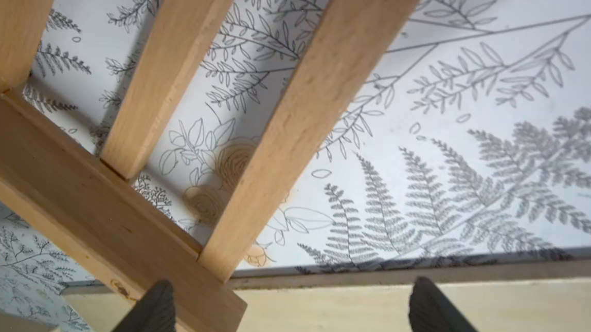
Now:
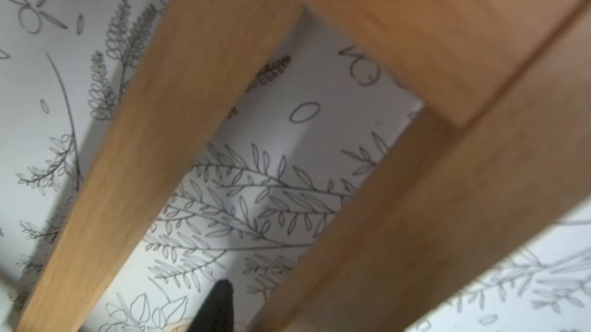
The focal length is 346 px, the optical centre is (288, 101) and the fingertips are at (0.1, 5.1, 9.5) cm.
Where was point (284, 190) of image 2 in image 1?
[317, 13]
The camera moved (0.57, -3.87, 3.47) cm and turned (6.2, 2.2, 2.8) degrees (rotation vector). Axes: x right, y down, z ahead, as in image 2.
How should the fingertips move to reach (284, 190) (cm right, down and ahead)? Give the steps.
Same point in image 1: (317, 13)
Lens distortion: small, but non-square pixels can throw off triangulation
Depth by eye: about 9.2 cm
Right of the camera: about -0.1 cm
Down from the camera: about 2.2 cm
From the fingertips = (right, down, depth) - fingertips = (-0.1, 2.2, 9.2) - (0.1, 5.1, 9.5) = (-0.2, -2.9, -0.3) cm
Would the fingertips close on that exact spot? no
